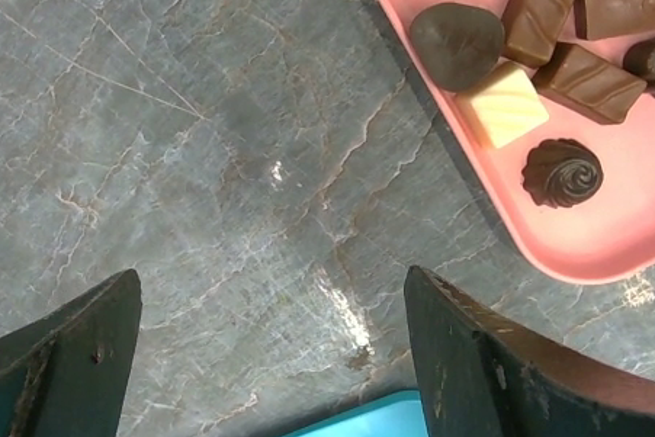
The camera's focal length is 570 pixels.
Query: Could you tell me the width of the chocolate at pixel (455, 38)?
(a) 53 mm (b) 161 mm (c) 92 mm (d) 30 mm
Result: (d)
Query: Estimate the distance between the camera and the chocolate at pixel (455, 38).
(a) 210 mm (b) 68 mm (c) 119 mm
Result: (a)
